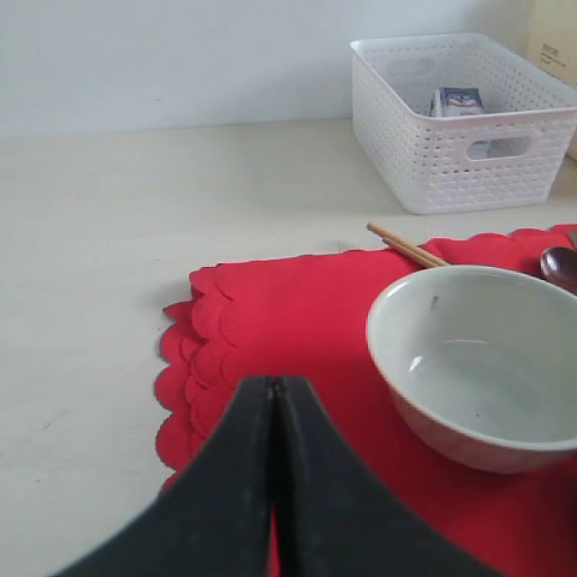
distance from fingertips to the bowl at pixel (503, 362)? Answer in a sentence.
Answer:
I'd put it at 26.9 centimetres.
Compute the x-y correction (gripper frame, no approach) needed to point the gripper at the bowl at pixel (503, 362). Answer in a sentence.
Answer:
Shift 13.5 centimetres right and 10.7 centimetres down.
